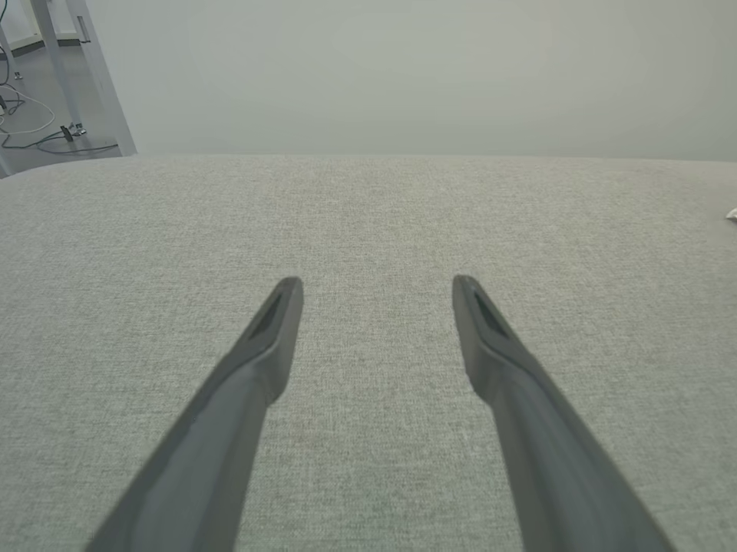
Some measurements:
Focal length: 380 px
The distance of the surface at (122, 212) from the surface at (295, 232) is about 141 millimeters.
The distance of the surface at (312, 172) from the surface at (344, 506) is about 276 millimeters.
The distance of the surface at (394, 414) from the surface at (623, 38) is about 640 millimeters.
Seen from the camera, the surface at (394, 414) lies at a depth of 170 millimeters.
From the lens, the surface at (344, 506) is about 145 millimeters away.
